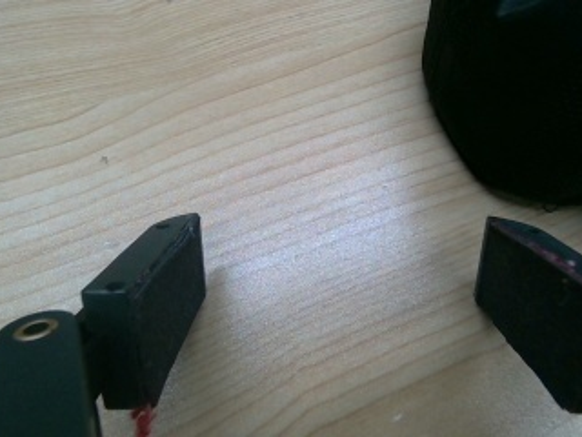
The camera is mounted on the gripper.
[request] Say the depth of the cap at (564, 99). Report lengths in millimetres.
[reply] 67
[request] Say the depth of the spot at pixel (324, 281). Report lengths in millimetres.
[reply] 80
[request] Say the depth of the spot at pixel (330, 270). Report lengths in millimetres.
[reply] 81
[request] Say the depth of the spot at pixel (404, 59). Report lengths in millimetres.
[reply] 103
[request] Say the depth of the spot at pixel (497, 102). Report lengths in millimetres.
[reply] 77
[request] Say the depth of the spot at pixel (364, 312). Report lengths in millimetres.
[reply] 79
